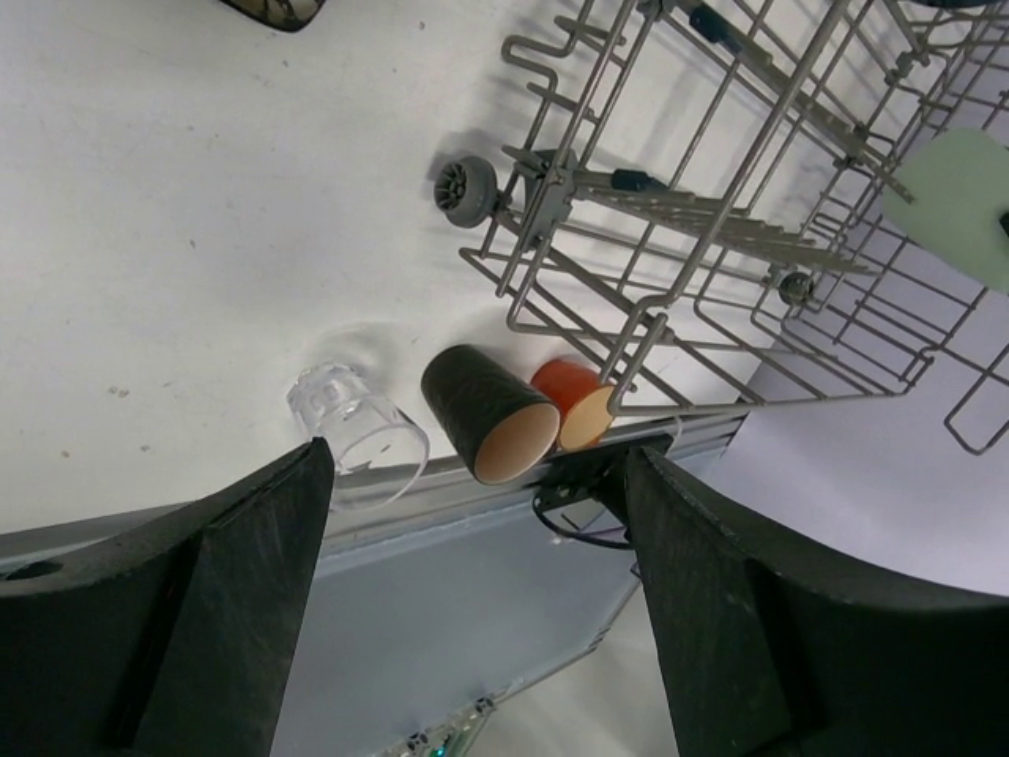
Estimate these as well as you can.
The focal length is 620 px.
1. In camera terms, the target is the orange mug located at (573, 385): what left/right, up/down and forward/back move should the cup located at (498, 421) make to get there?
right by 55 mm; up by 21 mm; forward by 101 mm
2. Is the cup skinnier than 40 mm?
no
